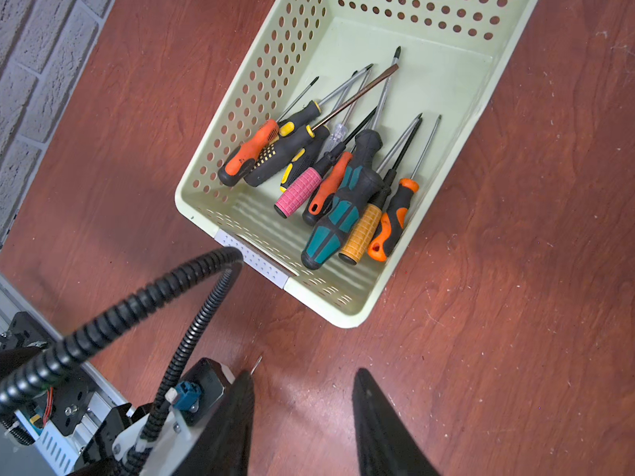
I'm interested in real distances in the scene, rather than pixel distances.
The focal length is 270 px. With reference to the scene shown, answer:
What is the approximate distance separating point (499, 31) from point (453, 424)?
33.5 cm

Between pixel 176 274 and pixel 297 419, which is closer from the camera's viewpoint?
pixel 176 274

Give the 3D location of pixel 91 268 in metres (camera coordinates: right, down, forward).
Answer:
(-0.338, 0.043, 0.388)

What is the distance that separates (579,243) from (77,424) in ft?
1.993

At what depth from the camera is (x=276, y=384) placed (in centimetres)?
28.7

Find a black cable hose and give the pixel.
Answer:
[134,304]

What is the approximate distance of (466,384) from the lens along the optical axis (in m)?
0.243

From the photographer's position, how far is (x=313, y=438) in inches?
10.63

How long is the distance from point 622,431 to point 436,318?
0.471 ft

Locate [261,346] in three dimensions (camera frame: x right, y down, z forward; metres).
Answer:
(-0.063, 0.113, 0.298)

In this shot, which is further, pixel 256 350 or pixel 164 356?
pixel 164 356

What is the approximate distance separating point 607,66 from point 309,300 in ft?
1.083

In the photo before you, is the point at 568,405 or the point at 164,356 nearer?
the point at 568,405

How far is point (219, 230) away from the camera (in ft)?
0.784

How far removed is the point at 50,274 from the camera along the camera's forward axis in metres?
0.410

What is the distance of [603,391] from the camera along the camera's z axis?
21.9cm

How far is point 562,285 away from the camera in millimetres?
235

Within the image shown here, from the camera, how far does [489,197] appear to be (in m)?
0.259
